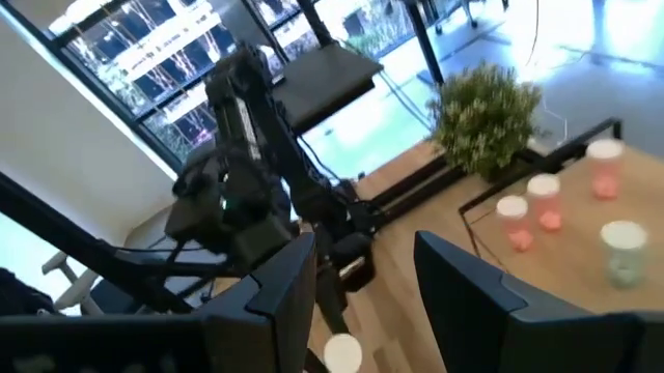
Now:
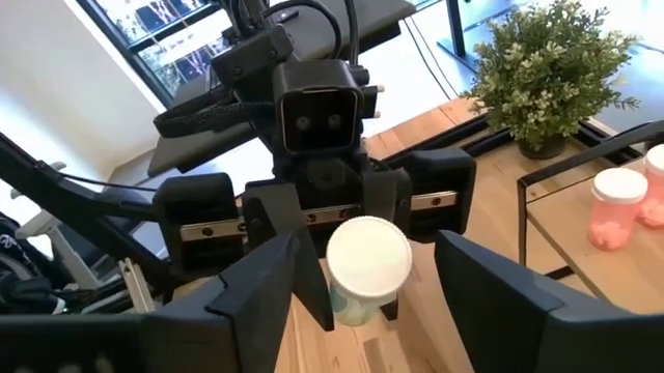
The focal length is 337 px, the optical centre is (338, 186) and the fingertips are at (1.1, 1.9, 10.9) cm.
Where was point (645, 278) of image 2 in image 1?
[545, 267]
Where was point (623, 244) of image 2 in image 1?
[528, 245]
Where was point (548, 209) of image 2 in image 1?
[485, 227]
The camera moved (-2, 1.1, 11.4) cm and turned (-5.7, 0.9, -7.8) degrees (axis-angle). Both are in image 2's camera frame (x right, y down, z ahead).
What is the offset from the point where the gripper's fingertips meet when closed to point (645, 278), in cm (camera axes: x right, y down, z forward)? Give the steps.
Same point in image 1: (545, 267)
Lens distortion: small
With the camera's turn undone = (545, 267) rotated by (5.7, -0.9, 7.8) degrees = (523, 258)
Disparity in x = 523 - 645 = -122 px
Pixels from centre = 523 - 338 = 185 px
Depth = (focal length × move right - pixels from centre × move ahead) / disparity = (337 × (-2) - 185 × 11.4) / (-122) = (-674 - 2109) / (-122) = -2783 / (-122) = 22.8 cm
Right of the camera ≈ 21.0 cm
Down from the camera ≈ 6.3 cm
Offset = (right, down, depth) - fingertips = (21.0, 6.3, 22.8) - (1.1, 1.9, 10.9) = (19.9, 4.4, 11.9) cm
Would closing now pinch that exact spot? no
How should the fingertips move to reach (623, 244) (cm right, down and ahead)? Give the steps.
Same point in image 1: (528, 245)
Lens distortion: small
With the camera's turn undone = (528, 245) rotated by (5.7, -0.9, 7.8) degrees = (511, 235)
Disparity in x = 511 - 623 = -112 px
Pixels from centre = 511 - 338 = 173 px
Depth = (focal length × move right - pixels from centre × move ahead) / disparity = (337 × (-2) - 173 × 11.4) / (-112) = (-674 - 1972.2) / (-112) = -2646.2 / (-112) = 23.6 cm
Right of the camera ≈ 20.2 cm
Down from the camera ≈ 4.1 cm
Offset = (right, down, depth) - fingertips = (20.2, 4.1, 23.6) - (1.1, 1.9, 10.9) = (19.1, 2.2, 12.7) cm
Would closing now pinch that exact spot? no
